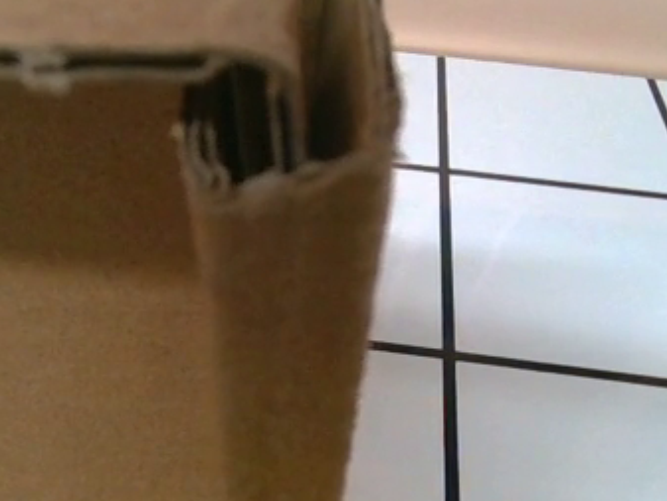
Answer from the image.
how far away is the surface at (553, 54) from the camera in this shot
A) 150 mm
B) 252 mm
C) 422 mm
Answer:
C)
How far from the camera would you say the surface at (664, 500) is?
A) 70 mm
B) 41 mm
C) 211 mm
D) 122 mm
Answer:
C)
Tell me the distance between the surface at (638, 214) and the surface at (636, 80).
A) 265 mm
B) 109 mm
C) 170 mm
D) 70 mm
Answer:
B)
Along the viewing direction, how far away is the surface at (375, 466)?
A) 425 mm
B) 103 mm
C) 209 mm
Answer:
C)
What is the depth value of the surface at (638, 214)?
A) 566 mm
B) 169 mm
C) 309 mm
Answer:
C)
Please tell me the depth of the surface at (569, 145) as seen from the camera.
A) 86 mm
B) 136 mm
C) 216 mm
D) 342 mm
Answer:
D)
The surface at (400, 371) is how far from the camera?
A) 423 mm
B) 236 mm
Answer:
B)
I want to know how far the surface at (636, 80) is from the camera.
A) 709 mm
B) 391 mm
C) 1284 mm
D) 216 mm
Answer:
B)
